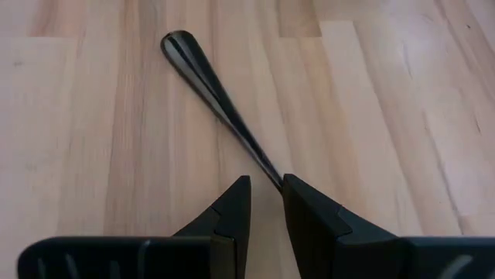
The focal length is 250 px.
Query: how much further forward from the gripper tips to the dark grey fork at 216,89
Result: 3.4 cm.
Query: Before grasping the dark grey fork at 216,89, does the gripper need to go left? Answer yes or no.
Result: Yes.
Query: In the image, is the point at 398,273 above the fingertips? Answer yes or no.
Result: No.
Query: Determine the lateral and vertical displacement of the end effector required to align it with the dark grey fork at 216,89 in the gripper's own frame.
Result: 2.5 cm to the left, then 3.5 cm up.
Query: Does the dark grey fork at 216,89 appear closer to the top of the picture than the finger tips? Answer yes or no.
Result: Yes.
